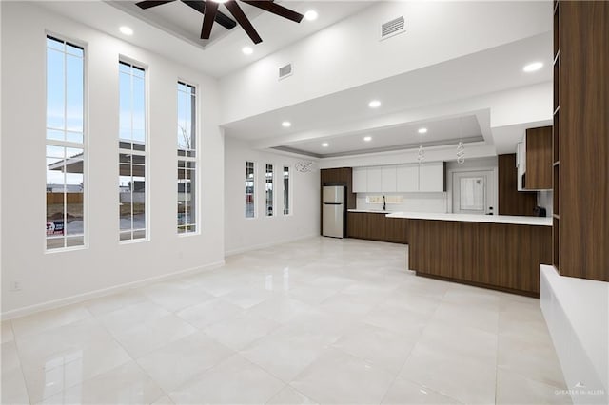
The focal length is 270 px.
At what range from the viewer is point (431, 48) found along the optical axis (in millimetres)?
2738

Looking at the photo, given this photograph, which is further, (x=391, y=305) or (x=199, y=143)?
(x=199, y=143)

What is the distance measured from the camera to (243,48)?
392 cm

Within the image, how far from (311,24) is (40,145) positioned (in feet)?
11.7

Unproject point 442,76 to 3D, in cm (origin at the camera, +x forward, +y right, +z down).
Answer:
(304, 156, -143)

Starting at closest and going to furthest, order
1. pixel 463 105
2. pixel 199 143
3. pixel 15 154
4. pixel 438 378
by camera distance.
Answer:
pixel 438 378 → pixel 15 154 → pixel 463 105 → pixel 199 143

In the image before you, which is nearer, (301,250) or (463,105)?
(463,105)

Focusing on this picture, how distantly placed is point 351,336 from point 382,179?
6.44 m

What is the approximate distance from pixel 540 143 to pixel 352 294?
3.44m

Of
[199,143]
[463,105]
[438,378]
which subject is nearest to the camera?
[438,378]

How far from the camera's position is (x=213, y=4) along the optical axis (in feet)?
8.41

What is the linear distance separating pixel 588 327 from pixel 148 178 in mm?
4751

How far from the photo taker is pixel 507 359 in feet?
7.10

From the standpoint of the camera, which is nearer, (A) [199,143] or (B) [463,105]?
(B) [463,105]

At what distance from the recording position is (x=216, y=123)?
5012 millimetres

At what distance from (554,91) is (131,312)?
4544 mm

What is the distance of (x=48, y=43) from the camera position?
10.9 feet

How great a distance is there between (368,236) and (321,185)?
7.82 feet

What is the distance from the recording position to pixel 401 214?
4.91 meters

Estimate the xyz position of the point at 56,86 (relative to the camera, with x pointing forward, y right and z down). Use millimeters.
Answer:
(3363, -3100, -1458)

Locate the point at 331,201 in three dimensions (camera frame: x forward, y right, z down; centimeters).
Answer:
(903, 91, -5)

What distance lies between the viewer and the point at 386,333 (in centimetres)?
259

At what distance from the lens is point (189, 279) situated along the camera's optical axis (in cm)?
432
